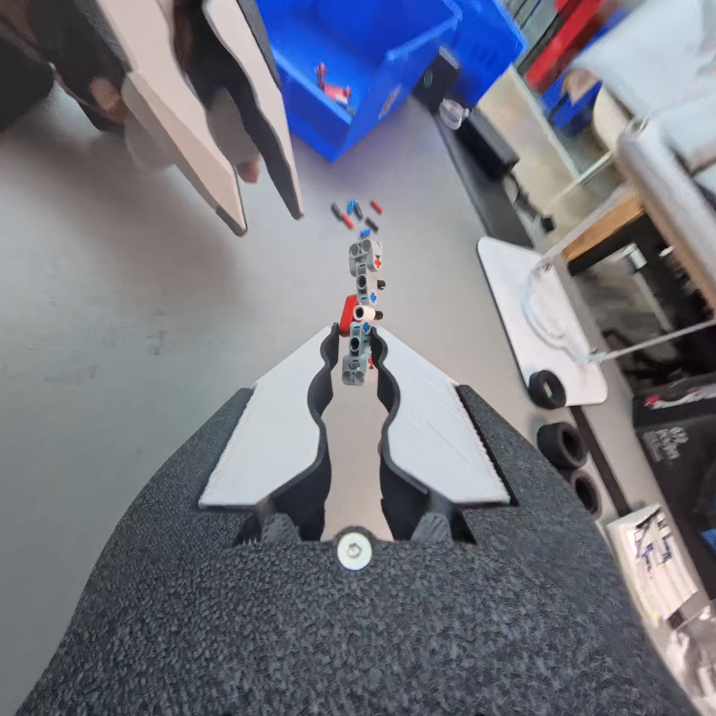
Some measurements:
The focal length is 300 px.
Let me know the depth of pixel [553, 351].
about 14.5 inches
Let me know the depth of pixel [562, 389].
about 12.7 inches
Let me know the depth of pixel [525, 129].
about 123.0 inches
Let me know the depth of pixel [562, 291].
about 17.4 inches
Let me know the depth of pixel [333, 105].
about 10.3 inches
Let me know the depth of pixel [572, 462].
about 10.8 inches
